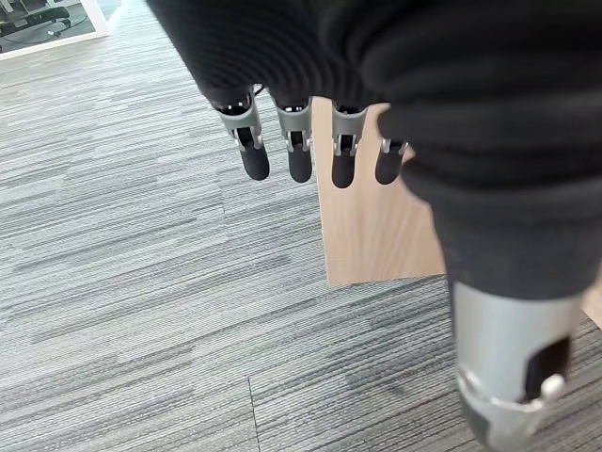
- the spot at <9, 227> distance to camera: 0.657 meters
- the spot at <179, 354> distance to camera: 0.440 meters
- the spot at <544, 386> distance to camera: 0.070 meters
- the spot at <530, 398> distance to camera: 0.072 meters
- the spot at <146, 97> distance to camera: 1.027 meters
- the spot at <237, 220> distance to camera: 0.613 meters
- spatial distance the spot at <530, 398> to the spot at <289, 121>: 0.131 meters
